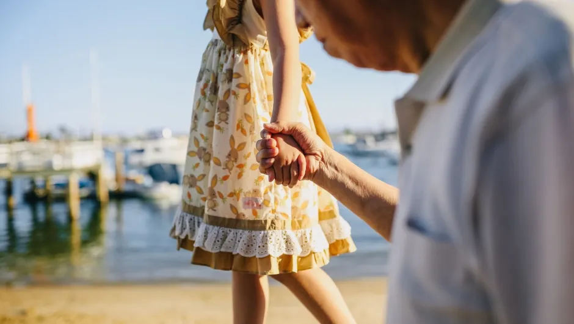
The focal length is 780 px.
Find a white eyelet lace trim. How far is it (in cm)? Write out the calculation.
Pixel: (259, 238)
Edge pixels: (170, 234), (348, 236)
Size in the image = √((348 − 170)² + (236 − 234)²) = 178 px
True size ≈ 32.0 cm
Depth = focal length × true size / size in the image = 780 × 32.0 / 178 = 140.2 cm
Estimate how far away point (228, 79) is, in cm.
144.5
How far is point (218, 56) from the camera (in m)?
1.49
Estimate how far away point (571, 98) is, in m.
0.70
